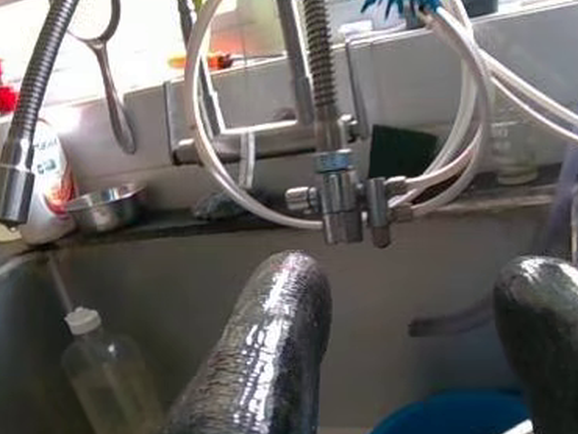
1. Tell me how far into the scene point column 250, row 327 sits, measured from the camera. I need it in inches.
2.9
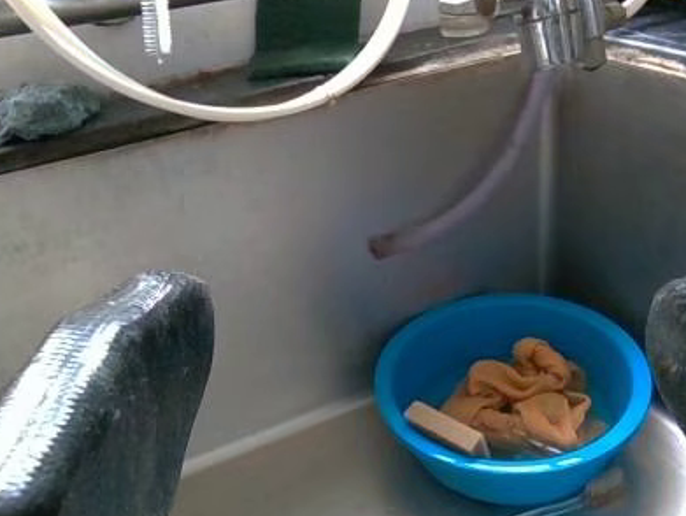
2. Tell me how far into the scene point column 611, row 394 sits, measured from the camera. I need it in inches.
17.0
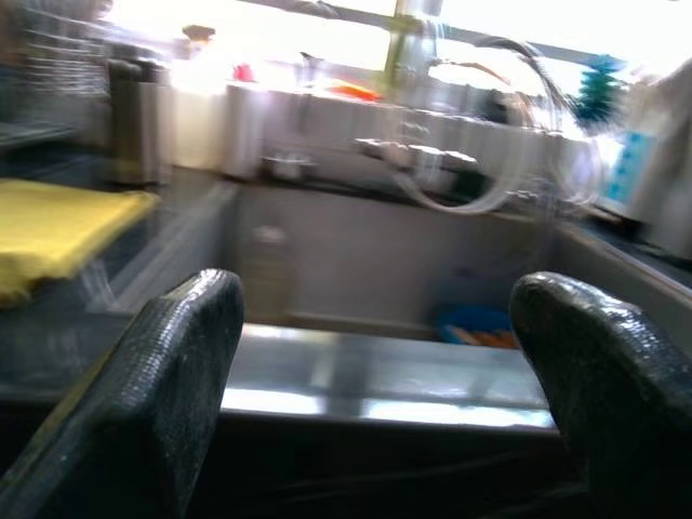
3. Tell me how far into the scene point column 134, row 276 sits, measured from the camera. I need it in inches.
12.5
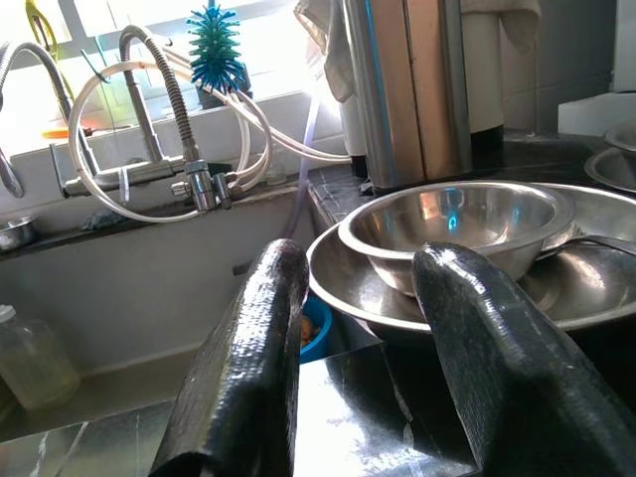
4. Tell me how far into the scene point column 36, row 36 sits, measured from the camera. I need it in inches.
21.8
